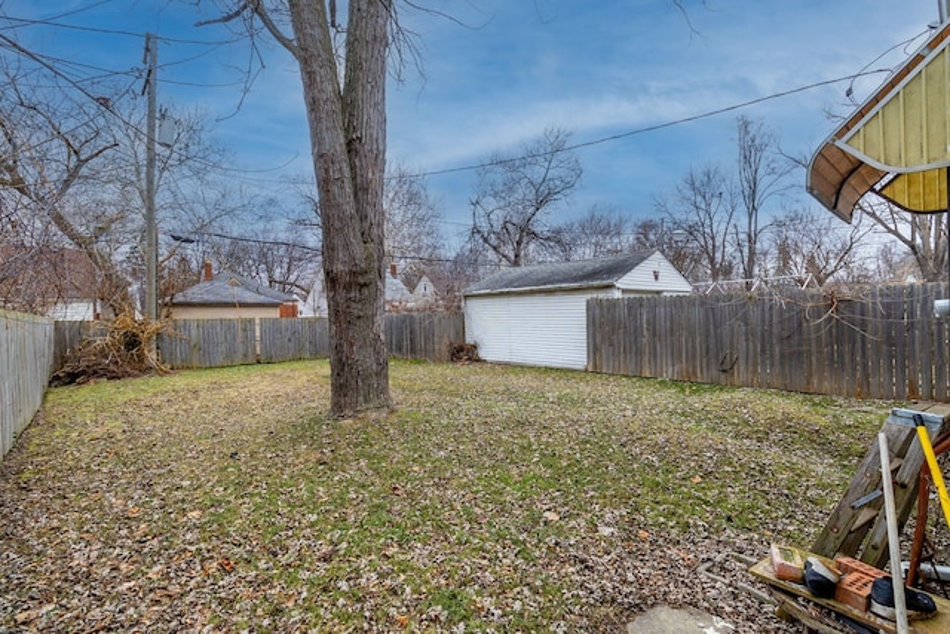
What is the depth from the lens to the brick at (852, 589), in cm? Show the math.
Edges: (837, 585), (869, 598)
Real size across the view ≈ 12.9 cm
Size in the image = sqrt((869 - 837)^2 + (598 - 585)^2) = 35 px
Focal length ≈ 450 px
Depth = focal length * real size / size in the image = 450 * 12.9 / 35 = 165.9 cm
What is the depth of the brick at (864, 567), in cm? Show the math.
Edges: (835, 565), (888, 573)
Real size across the view ≈ 21.5 cm
Size in the image = sqrt((888 - 835)^2 + (573 - 565)^2) = 54 px
Depth = focal length * real size / size in the image = 450 * 21.5 / 54 = 179.2 cm
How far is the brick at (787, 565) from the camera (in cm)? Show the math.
Edges: (787, 546), (787, 581)
Real size across the view ≈ 14.5 cm
Size in the image = 581 - 546 = 35 px
Depth = focal length * real size / size in the image = 450 * 14.5 / 35 = 186.4 cm
